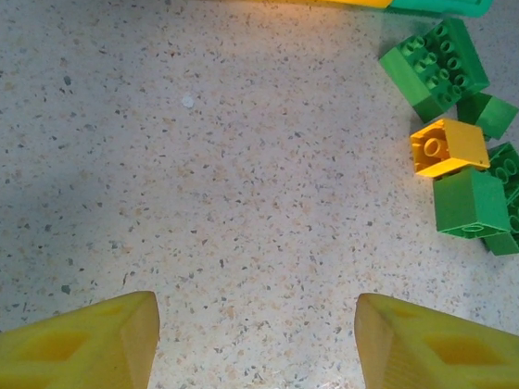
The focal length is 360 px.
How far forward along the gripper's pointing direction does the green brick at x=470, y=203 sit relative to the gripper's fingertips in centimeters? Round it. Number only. 14
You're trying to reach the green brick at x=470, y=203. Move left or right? right
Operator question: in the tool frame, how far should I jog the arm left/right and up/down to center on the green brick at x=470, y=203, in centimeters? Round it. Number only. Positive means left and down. [-14, 5]
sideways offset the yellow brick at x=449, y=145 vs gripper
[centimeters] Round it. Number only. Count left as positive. -13
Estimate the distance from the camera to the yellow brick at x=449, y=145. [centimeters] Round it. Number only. 24
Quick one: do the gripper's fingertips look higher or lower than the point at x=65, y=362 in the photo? higher
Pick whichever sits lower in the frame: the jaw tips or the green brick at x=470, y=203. the jaw tips
